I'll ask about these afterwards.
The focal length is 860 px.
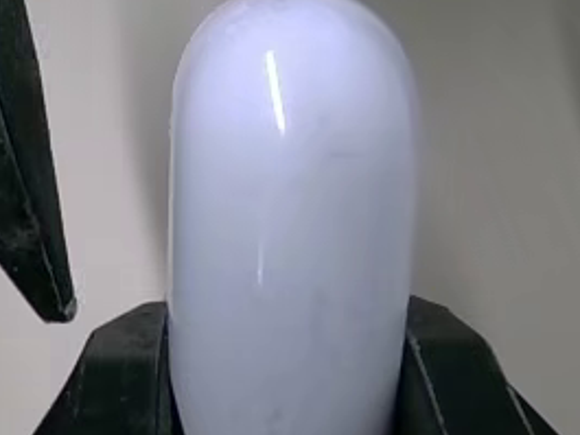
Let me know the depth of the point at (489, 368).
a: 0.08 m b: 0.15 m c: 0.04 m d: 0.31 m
a
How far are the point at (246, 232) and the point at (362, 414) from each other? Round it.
0.02 m
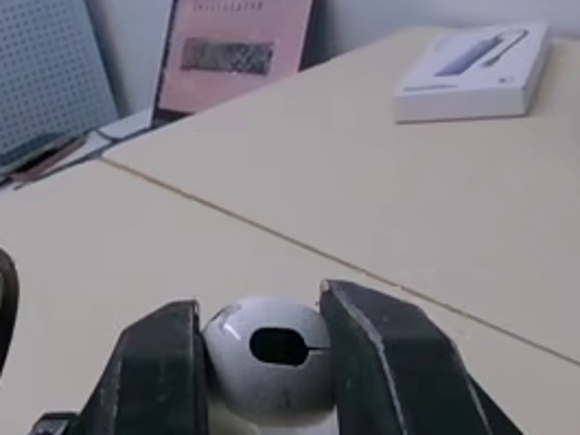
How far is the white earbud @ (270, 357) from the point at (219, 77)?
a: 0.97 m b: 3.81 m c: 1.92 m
a
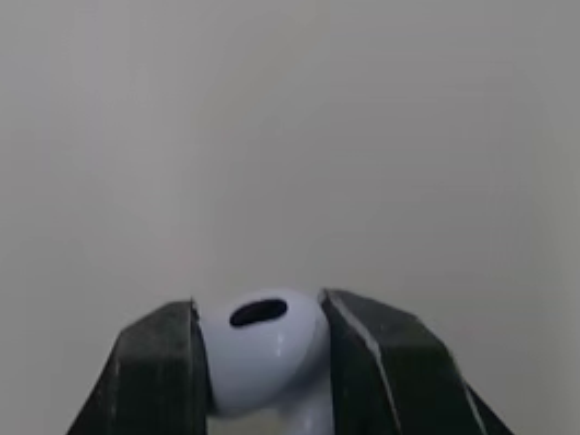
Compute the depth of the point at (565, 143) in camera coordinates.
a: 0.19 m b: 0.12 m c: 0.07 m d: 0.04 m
b
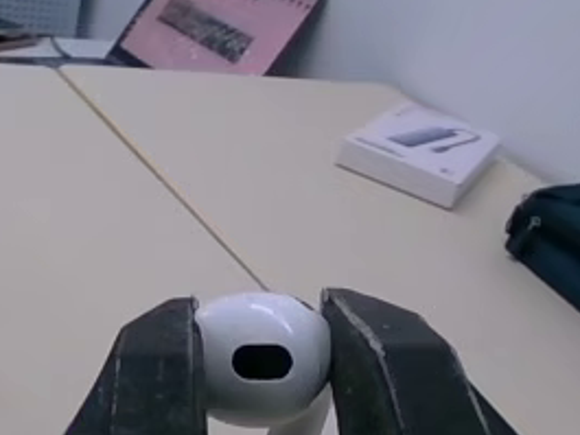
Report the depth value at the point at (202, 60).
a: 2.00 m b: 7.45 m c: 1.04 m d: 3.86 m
c
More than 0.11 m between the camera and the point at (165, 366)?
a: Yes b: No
b
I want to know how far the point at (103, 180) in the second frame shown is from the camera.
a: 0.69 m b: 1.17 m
a
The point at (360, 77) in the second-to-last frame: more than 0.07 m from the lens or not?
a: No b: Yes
b
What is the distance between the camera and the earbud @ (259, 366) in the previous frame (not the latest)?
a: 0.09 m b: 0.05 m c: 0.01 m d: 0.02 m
a
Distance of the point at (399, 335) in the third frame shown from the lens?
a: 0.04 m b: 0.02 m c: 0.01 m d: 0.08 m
d
